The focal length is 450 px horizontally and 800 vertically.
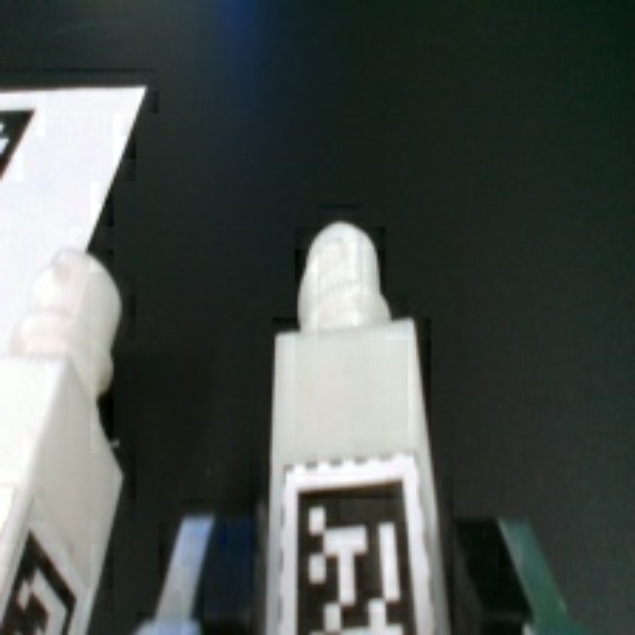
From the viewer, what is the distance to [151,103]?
195mm

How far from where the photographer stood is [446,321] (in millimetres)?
137

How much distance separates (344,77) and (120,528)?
0.431 ft

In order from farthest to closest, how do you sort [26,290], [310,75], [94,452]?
1. [310,75]
2. [26,290]
3. [94,452]

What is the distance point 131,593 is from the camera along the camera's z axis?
0.364 feet

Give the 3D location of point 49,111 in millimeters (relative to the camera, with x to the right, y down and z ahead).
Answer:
(-121, -50, 199)

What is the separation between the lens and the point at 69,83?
0.679 ft

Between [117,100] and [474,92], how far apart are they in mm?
152

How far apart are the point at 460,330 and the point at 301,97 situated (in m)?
0.091

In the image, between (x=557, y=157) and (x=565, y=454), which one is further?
(x=557, y=157)

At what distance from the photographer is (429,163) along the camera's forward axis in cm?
16.6

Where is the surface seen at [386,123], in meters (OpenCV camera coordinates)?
(0.026, -0.042, 0.178)

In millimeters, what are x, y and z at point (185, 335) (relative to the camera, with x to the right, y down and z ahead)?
(-43, 4, 142)

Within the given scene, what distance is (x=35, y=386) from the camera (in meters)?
0.096

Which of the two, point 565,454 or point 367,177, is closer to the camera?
point 565,454

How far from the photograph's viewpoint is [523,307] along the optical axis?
0.136 m

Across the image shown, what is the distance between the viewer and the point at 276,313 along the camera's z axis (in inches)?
5.62

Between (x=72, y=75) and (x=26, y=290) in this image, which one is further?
(x=72, y=75)

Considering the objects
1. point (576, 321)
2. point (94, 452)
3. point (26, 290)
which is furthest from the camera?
point (26, 290)

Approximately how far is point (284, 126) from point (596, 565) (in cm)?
13.4

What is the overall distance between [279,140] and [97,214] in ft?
0.229

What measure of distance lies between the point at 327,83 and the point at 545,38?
0.308 ft

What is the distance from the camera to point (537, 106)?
6.87 inches
